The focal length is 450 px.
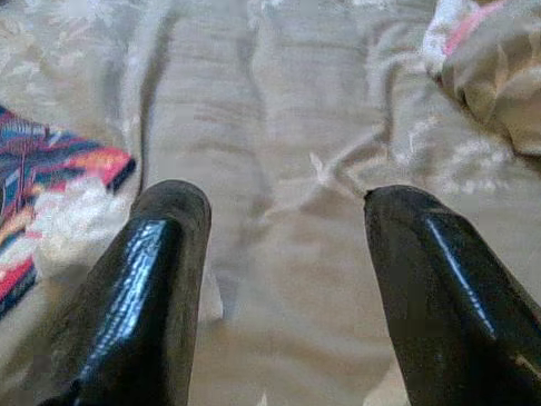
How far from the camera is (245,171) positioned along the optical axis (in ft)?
1.28

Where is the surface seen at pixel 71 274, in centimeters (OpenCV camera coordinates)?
(-12.1, 4.4, 27.6)

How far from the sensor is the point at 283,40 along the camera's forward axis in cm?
54.9

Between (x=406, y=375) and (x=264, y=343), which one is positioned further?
(x=264, y=343)

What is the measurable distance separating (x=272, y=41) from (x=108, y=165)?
0.28m

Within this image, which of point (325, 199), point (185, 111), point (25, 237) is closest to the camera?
point (25, 237)

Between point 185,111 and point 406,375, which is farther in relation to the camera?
point 185,111

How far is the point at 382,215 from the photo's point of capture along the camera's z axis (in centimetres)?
9.2

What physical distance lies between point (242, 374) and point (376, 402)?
3.22 inches

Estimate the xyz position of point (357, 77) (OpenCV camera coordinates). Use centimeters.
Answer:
(9.9, -14.2, 50.9)

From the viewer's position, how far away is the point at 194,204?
8.7 centimetres

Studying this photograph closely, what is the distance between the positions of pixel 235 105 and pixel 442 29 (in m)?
0.29

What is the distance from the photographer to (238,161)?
0.40 m

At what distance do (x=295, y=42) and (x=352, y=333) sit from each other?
1.248ft

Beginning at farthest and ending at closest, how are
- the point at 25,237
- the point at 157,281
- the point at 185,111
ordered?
the point at 185,111 > the point at 25,237 > the point at 157,281

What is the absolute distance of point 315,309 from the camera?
0.30 m

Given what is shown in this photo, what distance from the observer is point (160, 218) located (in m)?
0.07

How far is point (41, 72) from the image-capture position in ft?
1.51

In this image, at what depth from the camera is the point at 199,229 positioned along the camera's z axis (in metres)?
0.09

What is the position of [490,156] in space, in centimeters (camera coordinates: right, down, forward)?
(21.2, -4.5, 42.8)

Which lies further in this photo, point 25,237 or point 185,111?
point 185,111

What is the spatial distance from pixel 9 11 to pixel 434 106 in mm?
504

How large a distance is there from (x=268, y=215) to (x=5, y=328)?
0.626 ft
